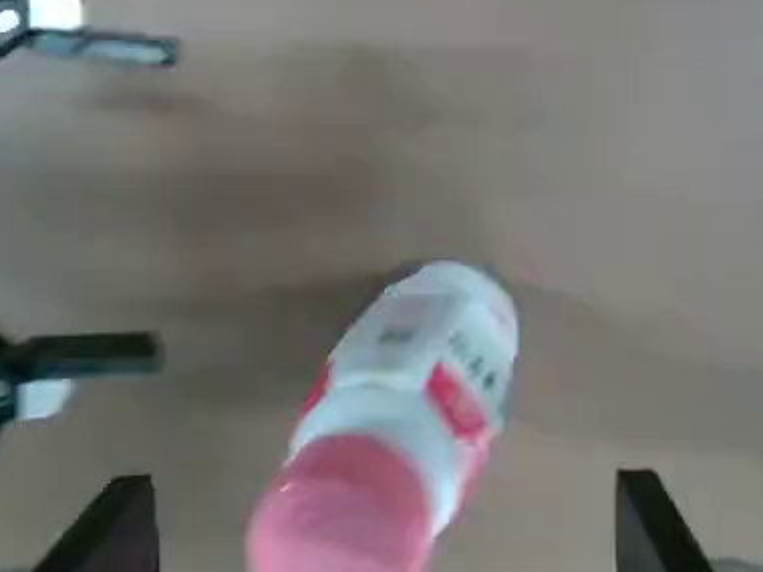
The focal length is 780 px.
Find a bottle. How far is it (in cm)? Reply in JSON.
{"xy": [403, 413], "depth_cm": 19.8}
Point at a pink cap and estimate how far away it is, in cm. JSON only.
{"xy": [341, 528], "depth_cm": 16.8}
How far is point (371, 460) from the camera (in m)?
0.176
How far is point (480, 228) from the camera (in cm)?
36.0
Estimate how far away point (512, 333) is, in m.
0.328
